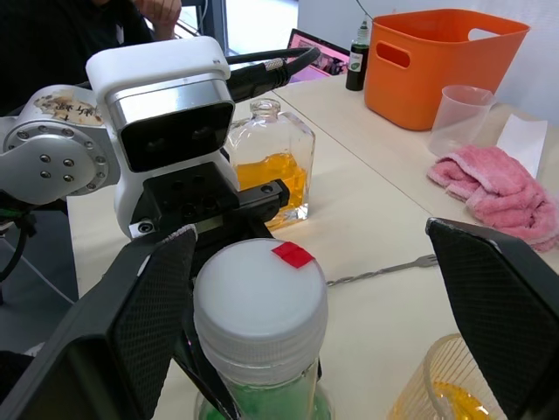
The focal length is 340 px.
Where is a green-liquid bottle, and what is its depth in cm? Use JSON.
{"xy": [360, 45], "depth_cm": 65.8}
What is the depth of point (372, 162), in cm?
50.2
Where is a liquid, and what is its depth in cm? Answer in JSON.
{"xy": [280, 165], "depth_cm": 34.0}
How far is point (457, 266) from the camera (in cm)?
8.5
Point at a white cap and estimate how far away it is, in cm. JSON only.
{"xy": [260, 308], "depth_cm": 8.8}
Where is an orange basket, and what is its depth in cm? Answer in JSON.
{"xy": [422, 52], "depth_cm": 50.2}
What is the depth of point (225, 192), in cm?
15.2
